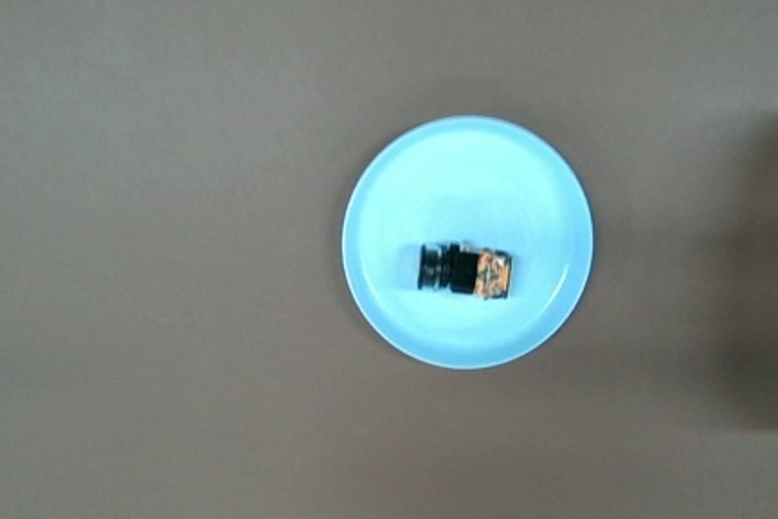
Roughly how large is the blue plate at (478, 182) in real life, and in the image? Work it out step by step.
True size ≈ 18.7 cm
Edges: (378, 332), (556, 153)
Apparent size = sqrt((556 - 378)^2 + (332 - 153)^2) = 252 px
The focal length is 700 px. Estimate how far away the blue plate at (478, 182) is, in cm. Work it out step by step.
Depth = focal length * true size / apparent size = 700 * 18.7 / 252 = 51.9 cm
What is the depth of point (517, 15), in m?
0.502
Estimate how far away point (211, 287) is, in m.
0.533
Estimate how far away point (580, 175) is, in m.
0.530
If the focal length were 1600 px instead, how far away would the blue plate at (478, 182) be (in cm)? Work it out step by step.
Depth = focal length * true size / apparent size = 1600 * 18.7 / 252 = 118.7 cm
